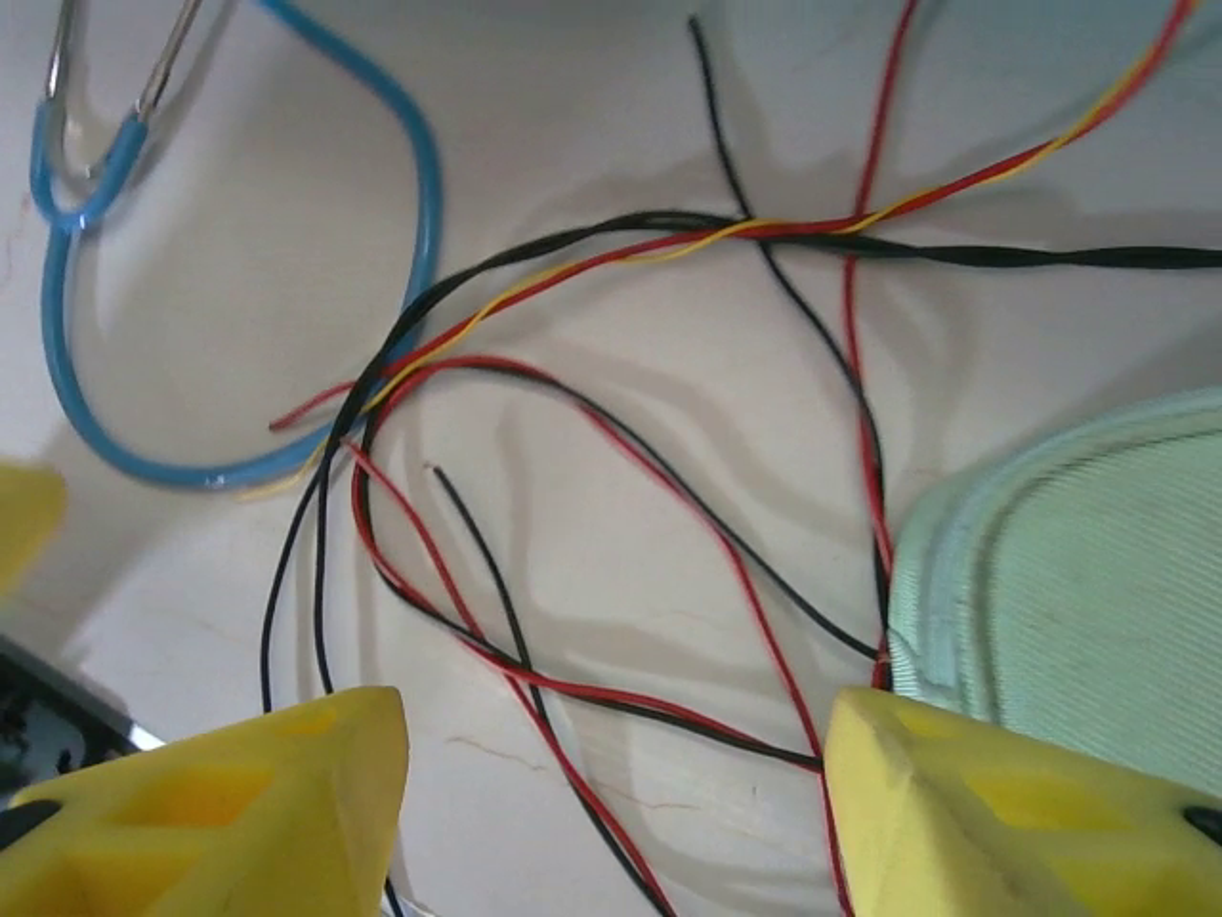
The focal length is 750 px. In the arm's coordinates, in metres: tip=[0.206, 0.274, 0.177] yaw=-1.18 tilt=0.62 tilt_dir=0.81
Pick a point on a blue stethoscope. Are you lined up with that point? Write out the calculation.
Blue stethoscope: pixel (100, 186)
Spot straight below the gripper: (752, 602)
Error right in the image ≈ -0.284 m
Error up in the image ≈ 0.175 m
Image right, in the arm's axes = (cos(yaw), sin(yaw)) = (cos(-1.18), sin(-1.18)) = (0.381, -0.925)
Image up, in the arm's axes = (-sin(yaw), cos(yaw)) = (0.925, 0.381)
Move = error right × image right + error up × image up = -0.284 × (0.381, -0.925) + 0.175 × (0.925, 0.381) = (0.054, 0.329) m
New position = tip + move = (0.206, 0.274) + (0.054, 0.329) = (0.260, 0.603) m
Distance to move = √(0.054² + 0.329²) = 0.333 m
Lined up (within 0.02 m)? 0.333 ≥ 0.02, so no
